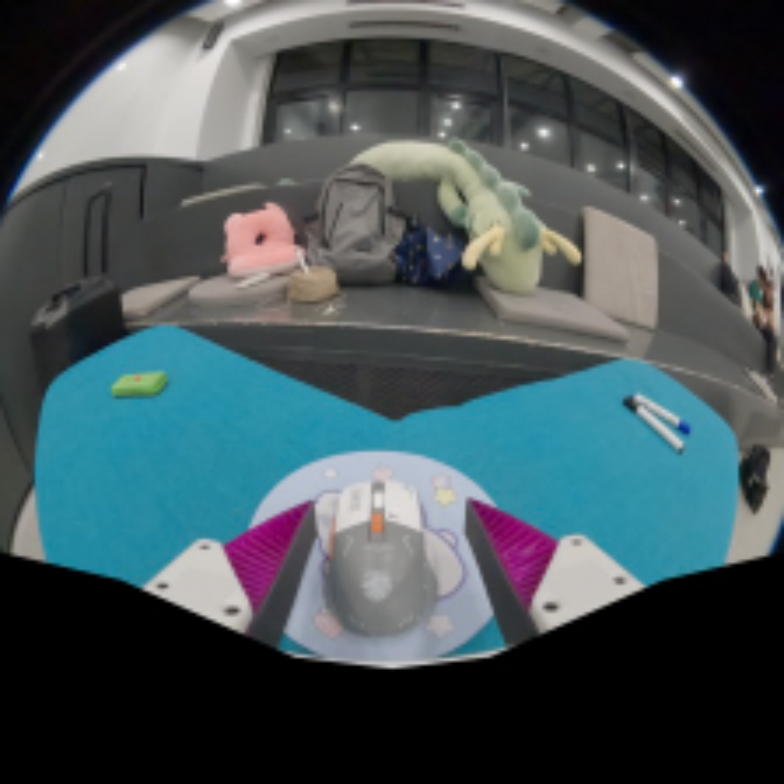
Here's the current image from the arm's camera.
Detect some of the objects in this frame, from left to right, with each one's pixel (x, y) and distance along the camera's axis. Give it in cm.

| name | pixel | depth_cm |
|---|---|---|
| beige seat cushion | [138, 302] | 76.0 |
| green eraser | [148, 383] | 34.8 |
| beige seat cushion | [222, 292] | 78.9 |
| pink plush pillow | [257, 243] | 100.8 |
| gray backpack | [358, 225] | 91.3 |
| gray computer mouse | [379, 579] | 14.8 |
| dark blue bag | [425, 257] | 94.5 |
| green dragon plush toy | [512, 246] | 77.2 |
| beige seat cushion | [547, 306] | 82.5 |
| beige seat cushion | [621, 260] | 94.1 |

